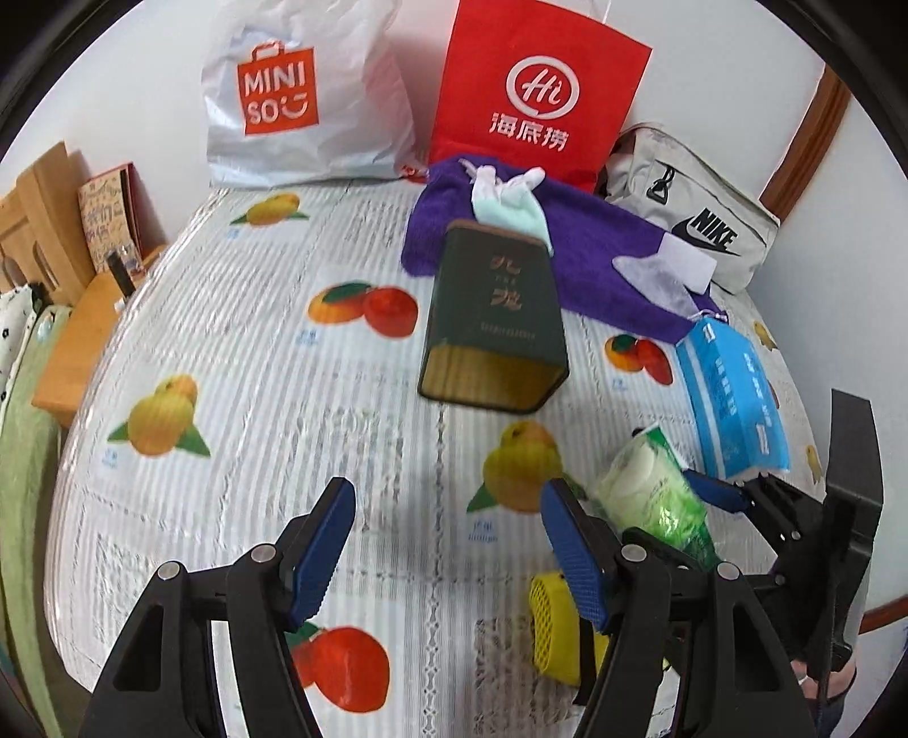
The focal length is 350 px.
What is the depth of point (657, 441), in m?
0.23
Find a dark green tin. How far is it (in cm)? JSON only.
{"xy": [494, 318], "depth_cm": 18.7}
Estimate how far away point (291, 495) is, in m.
0.18
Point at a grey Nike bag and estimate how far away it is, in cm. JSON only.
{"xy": [693, 222], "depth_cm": 37.0}
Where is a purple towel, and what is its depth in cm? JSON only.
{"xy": [602, 256], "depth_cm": 35.9}
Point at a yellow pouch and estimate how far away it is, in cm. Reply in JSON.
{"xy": [554, 630], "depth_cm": 14.1}
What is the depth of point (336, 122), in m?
0.25
